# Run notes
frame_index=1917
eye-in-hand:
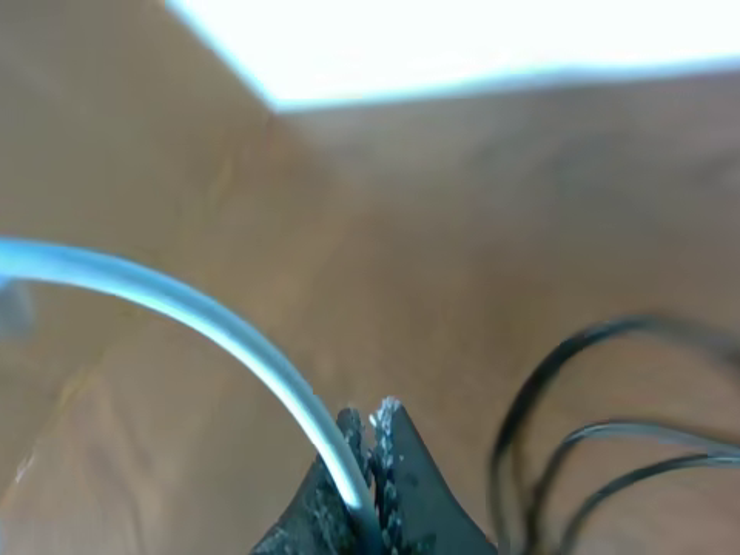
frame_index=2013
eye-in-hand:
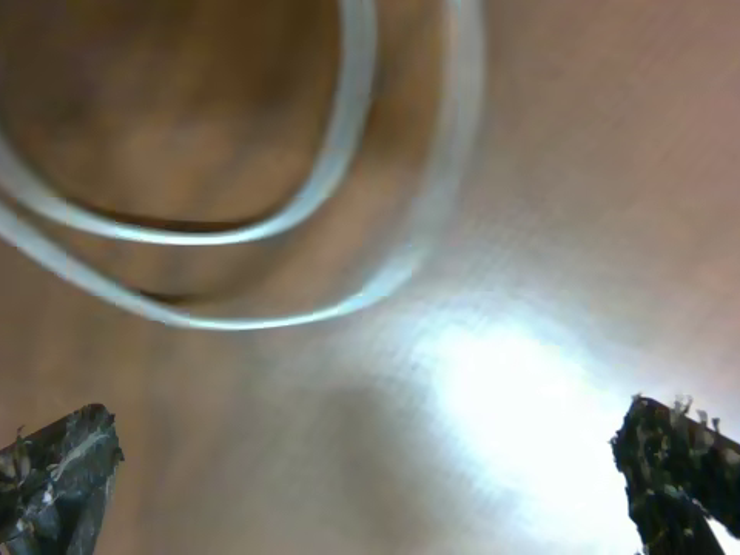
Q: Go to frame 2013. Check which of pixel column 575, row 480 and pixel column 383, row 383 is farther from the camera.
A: pixel column 575, row 480
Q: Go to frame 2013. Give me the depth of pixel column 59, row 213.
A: 13.1 centimeters
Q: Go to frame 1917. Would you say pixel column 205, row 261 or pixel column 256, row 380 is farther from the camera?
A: pixel column 205, row 261
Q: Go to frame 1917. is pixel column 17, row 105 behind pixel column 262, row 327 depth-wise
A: yes
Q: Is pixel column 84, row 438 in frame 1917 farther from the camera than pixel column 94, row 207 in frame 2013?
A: yes
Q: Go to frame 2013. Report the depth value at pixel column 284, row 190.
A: 13.8 centimeters
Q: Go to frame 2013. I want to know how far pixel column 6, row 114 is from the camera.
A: 12.1 centimeters
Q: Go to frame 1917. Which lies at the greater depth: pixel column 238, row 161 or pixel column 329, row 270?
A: pixel column 238, row 161
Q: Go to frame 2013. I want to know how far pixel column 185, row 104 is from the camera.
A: 12.6 centimeters
